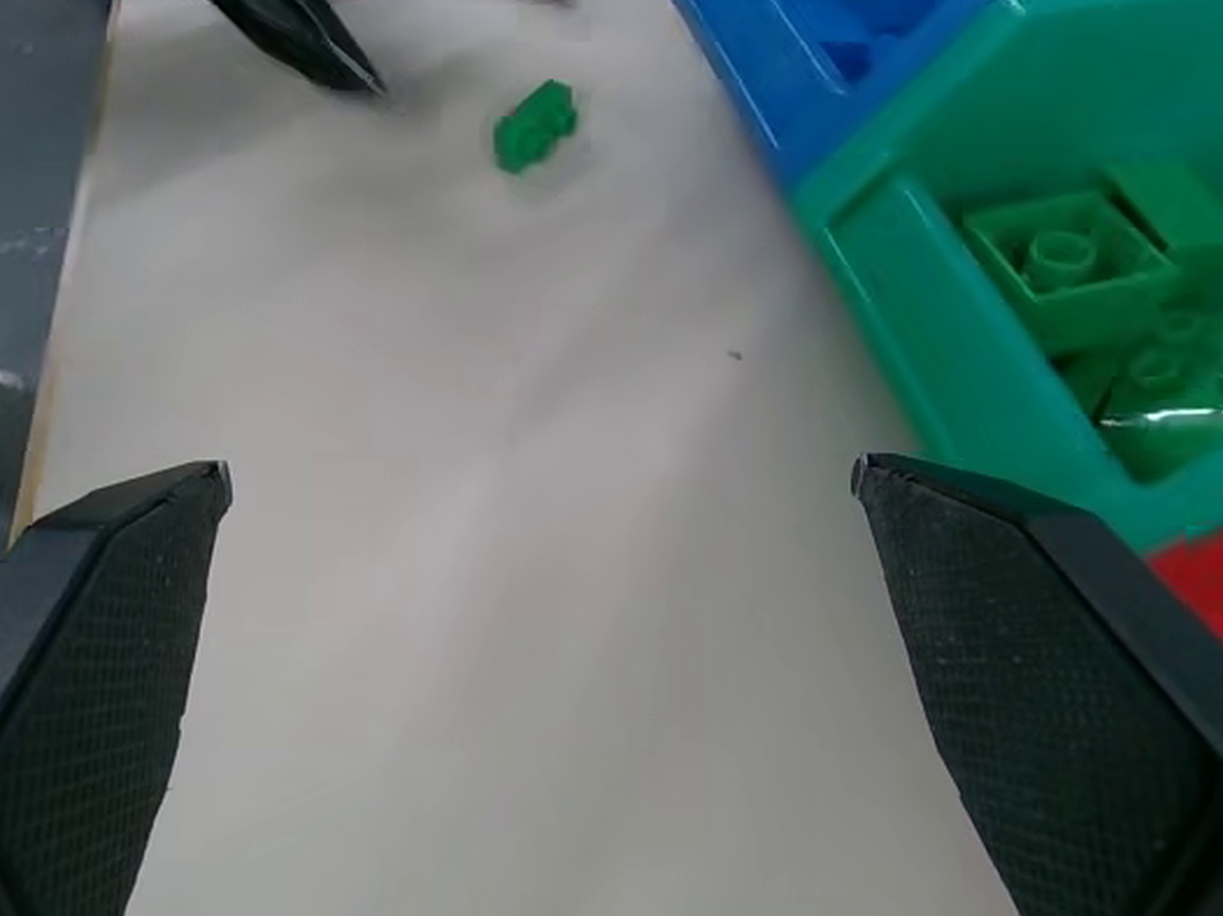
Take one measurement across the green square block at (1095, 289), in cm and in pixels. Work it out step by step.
Real size ≈ 3.8 cm
Edges: (1032, 203), (1131, 338)
Apparent size = √((1131 - 1032)² + (338 - 203)²) = 167 px
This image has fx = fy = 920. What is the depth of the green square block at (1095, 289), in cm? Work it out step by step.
Distance from the camera = focal length · real size / apparent size = 920 · 3.8 / 167 = 20.9 cm
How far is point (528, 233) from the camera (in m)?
0.291
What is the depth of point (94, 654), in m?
0.068
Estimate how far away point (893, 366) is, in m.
0.208
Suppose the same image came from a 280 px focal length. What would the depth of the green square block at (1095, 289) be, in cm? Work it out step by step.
Distance from the camera = focal length · real size / apparent size = 280 · 3.8 / 167 = 6.4 cm
